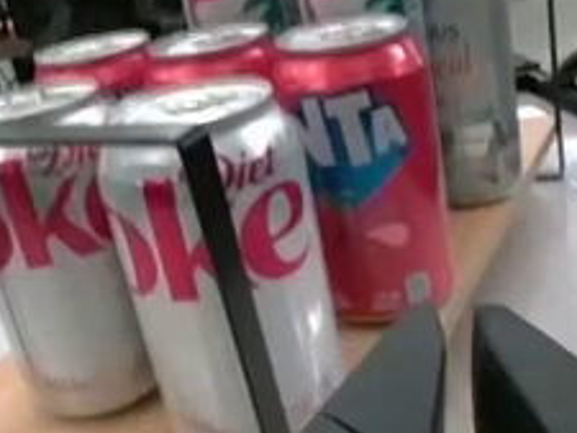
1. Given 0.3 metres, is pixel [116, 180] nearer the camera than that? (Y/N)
Y
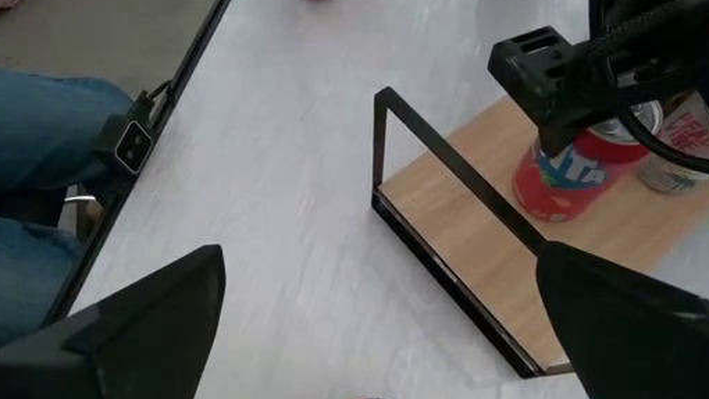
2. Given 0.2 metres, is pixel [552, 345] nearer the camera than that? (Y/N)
N
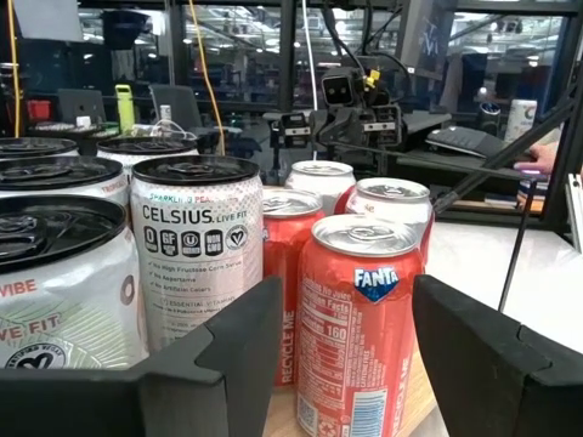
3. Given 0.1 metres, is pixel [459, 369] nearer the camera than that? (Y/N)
Y
